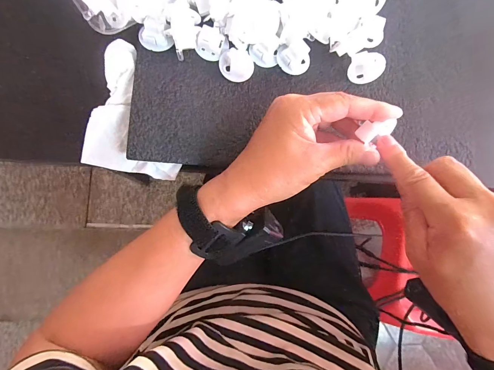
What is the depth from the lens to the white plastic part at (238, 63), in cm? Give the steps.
Edges: (218, 65), (254, 65)
True size across the line of sight ≈ 3.4 cm
Size in pixels = 254 - 218 = 36 px
Focal length ≈ 280 px
Distance from the camera = focal length · true size / size in pixels = 280 · 3.4 / 36 = 26.4 cm
